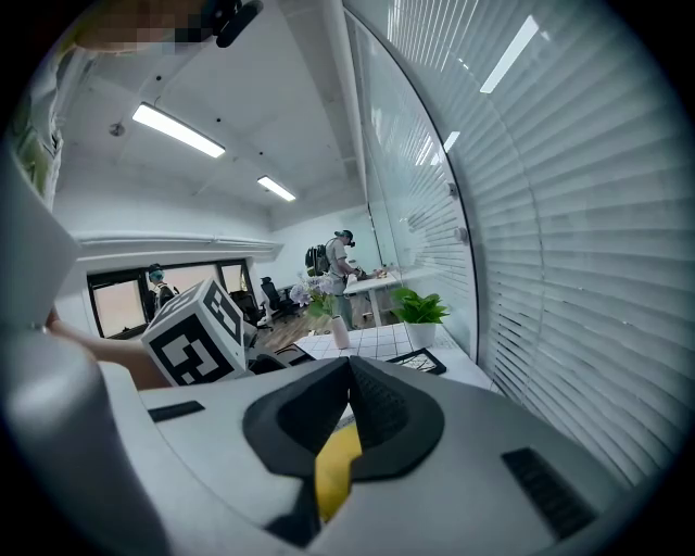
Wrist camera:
Q: What's the distance to the spot at pixel (375,341) from the camera position in feet? Digits only.
A: 2.0
Q: The spot at pixel (326,135) — depth in feet? Digits only.
A: 7.9
Q: Is the spot at pixel (290,346) more than 3.8 ft from where the picture was taken? True or false?
A: False.
Q: Can you estimate how far the spot at pixel (270,336) is from the spot at pixel (369,324) in feet? Digits only.
A: 6.5
